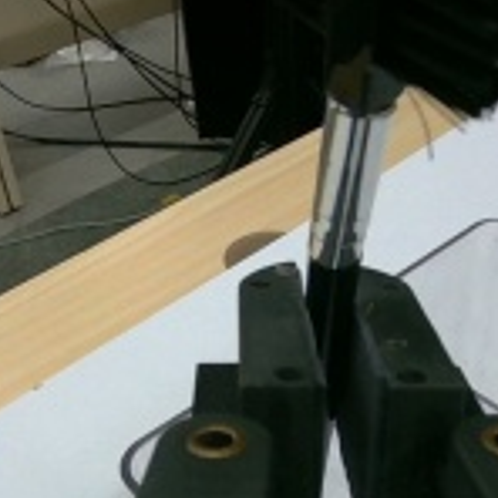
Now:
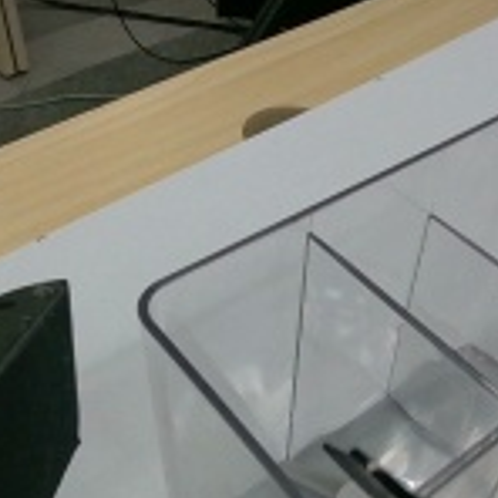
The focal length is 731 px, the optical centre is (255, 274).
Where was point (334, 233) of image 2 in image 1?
hidden
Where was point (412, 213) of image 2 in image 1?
hidden
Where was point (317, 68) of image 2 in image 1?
[291, 191]
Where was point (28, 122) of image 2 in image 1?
[25, 256]
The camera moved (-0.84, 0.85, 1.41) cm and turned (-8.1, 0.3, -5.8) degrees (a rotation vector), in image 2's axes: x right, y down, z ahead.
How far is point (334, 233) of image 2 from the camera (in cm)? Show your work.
In image 1: hidden, so can't triangulate
Depth by eye ≈ 16.1 cm
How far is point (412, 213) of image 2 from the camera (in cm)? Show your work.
In image 1: hidden, so can't triangulate
Depth by eye ≈ 17.9 cm
